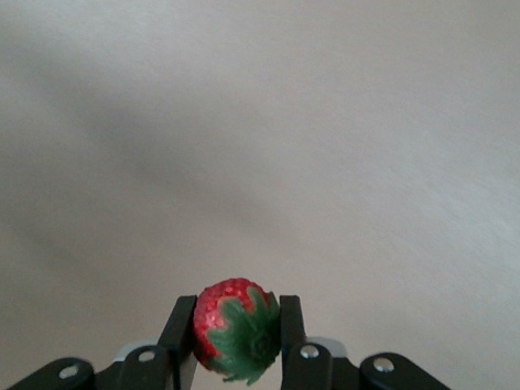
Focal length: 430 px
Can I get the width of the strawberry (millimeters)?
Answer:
Around 28 mm across.
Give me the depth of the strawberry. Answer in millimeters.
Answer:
About 131 mm from the camera.
